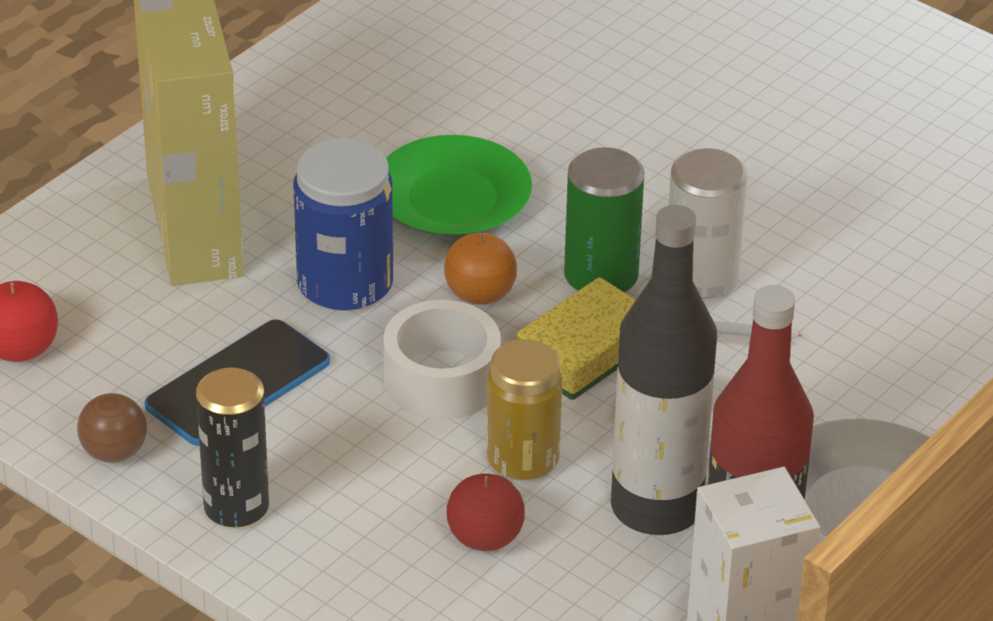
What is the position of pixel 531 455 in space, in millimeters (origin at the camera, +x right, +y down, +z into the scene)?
(28, 118, 2543)

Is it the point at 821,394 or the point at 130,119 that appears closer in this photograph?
the point at 821,394

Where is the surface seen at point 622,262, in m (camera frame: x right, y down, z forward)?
(0.110, -0.041, 2.716)

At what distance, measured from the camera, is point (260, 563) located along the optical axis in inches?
98.15

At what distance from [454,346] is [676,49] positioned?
19.19 inches

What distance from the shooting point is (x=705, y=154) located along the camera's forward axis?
270.0cm

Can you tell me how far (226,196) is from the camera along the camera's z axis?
2.692 m

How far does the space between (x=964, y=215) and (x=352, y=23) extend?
632 millimetres

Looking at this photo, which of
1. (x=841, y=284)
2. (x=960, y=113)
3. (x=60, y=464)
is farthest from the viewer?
(x=960, y=113)

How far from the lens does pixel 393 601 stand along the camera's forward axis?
2.463 m

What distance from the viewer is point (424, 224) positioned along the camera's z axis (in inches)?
109.92

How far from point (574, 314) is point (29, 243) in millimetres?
500

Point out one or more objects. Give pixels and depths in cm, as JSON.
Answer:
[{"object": "jar", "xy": [344, 224], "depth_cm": 265.2}]

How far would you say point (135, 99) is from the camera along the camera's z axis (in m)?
4.398

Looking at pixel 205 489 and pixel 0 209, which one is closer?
pixel 205 489

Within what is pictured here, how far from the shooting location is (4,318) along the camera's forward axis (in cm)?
262.4

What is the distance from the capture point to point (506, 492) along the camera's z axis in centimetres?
247.9

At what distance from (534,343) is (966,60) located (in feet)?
2.279
